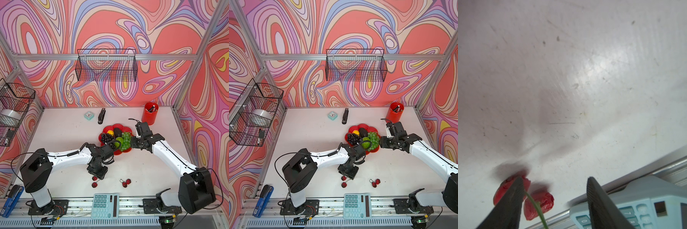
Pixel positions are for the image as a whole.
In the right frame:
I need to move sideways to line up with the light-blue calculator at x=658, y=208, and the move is 11.1 centimetres right.
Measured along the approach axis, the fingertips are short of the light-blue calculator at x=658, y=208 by 1.6 centimetres.
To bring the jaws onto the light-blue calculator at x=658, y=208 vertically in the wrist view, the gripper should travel 5.8 centimetres down.
